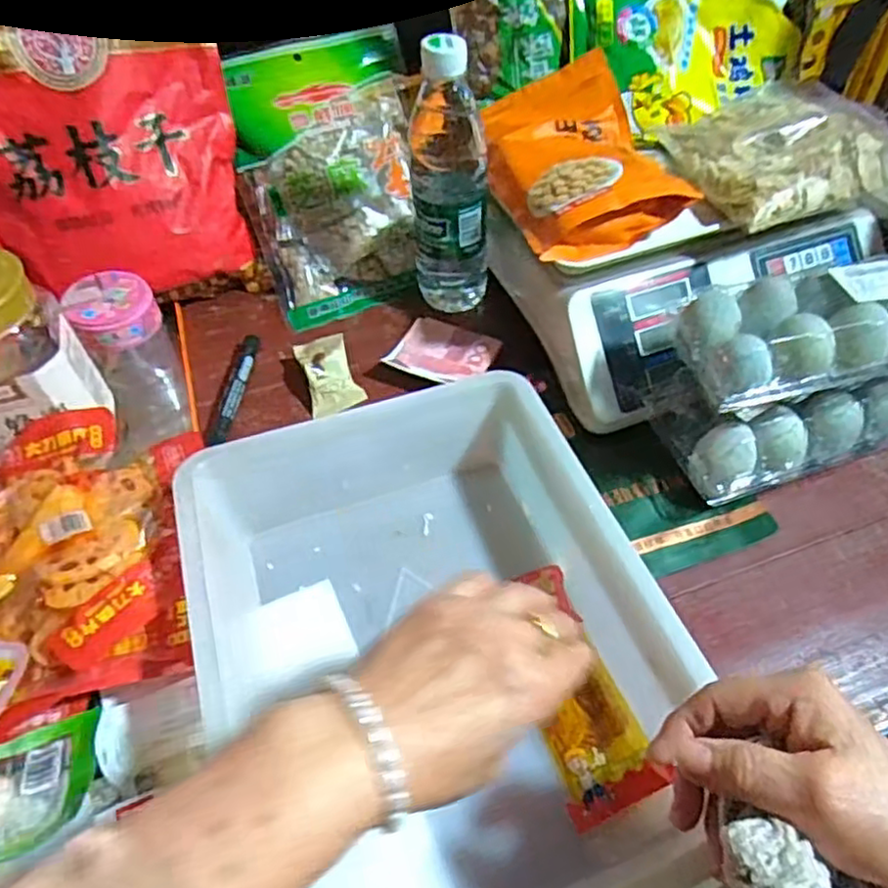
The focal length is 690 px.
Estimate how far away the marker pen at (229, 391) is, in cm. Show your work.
Edges: (253, 335), (212, 446)
Actual size across the view ≈ 9.9 cm
Apparent size = sqrt((253 - 212)^2 + (446 - 335)^2) = 118 px
Distance from the camera = focal length * actual size / apparent size = 690 * 9.9 / 118 = 57.9 cm
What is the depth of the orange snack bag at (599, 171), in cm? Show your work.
Edges: (521, 88), (630, 246)
Actual size across the view ≈ 16.2 cm
Apparent size = sqrt((630 - 521)^2 + (246 - 88)^2) = 192 px
Distance from the camera = focal length * actual size / apparent size = 690 * 16.2 / 192 = 58.2 cm
